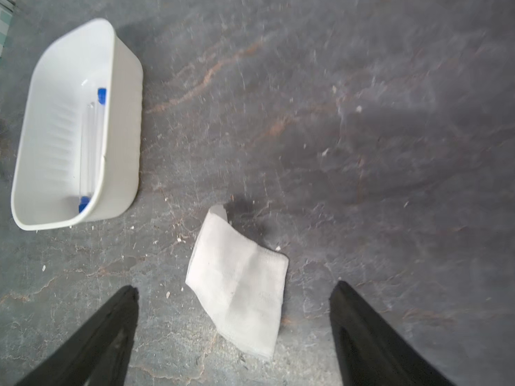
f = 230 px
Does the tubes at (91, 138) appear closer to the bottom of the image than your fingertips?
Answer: No.
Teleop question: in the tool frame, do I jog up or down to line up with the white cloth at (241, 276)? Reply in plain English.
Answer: Go down.
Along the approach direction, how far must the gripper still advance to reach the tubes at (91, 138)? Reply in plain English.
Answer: Approximately 0.277 metres.
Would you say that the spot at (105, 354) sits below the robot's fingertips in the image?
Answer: Yes.
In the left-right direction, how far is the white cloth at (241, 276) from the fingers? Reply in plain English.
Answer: Roughly 0.009 metres to the right.
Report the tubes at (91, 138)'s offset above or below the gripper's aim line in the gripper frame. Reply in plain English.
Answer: It's 0.030 metres down.
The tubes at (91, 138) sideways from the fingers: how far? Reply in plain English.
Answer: 0.215 metres to the left, more or less.
